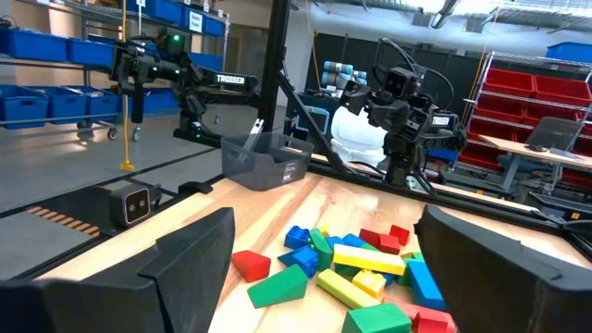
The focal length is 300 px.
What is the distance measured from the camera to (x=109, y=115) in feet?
11.131

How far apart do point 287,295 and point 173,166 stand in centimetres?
283.8

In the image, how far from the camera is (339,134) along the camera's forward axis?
2.330 meters

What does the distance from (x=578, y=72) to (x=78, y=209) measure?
5311mm

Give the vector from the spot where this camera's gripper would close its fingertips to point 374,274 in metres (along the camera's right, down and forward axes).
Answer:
(0.085, 0.114, 0.264)

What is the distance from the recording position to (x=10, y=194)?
195.9 centimetres

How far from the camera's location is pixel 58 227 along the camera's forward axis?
172.3 cm

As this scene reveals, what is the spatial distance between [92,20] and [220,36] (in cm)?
172.1

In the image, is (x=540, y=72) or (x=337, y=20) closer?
(x=540, y=72)

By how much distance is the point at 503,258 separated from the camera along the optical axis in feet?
0.227

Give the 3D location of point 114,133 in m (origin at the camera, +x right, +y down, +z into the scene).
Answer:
(-2.123, -0.403, 3.437)

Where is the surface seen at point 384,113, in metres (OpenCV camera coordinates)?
(0.159, -0.101, 0.548)

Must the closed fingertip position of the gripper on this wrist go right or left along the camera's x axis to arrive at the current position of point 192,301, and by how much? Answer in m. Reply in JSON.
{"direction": "left", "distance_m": 0.036}

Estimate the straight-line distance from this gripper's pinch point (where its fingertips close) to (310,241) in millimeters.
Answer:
312

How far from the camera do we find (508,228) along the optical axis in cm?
63.7

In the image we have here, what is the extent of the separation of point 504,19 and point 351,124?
362.0 centimetres

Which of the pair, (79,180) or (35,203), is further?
(79,180)

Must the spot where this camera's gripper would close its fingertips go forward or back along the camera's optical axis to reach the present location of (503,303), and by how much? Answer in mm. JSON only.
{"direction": "back", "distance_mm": 43}

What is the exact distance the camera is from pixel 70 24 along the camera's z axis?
3.563 metres

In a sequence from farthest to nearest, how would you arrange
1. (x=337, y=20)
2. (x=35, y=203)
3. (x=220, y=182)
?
(x=337, y=20)
(x=35, y=203)
(x=220, y=182)

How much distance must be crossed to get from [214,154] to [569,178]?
4110mm

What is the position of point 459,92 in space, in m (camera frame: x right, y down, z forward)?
(2.237, -1.059, 4.118)

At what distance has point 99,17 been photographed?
3.572m

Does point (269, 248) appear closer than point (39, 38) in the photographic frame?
Yes

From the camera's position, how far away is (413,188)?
739mm

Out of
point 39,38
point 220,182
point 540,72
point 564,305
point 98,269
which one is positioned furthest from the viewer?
point 540,72

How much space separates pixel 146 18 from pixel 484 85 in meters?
4.373
